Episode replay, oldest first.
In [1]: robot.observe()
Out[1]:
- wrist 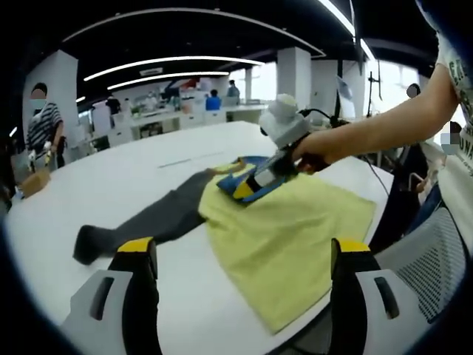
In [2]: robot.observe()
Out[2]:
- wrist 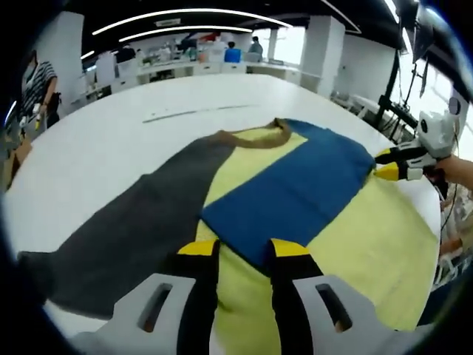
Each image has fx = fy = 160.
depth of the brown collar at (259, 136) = 9 inches
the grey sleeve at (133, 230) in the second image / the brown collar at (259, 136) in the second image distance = 8 inches
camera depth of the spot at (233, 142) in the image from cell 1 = 29 inches
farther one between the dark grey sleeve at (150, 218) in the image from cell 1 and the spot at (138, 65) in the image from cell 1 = the spot at (138, 65) in the image from cell 1
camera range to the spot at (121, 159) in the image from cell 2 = 7 inches
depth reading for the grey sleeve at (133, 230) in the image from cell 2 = 5 inches
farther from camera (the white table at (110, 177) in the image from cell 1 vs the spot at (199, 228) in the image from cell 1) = the white table at (110, 177) in the image from cell 1
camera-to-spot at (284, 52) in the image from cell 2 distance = 160 inches
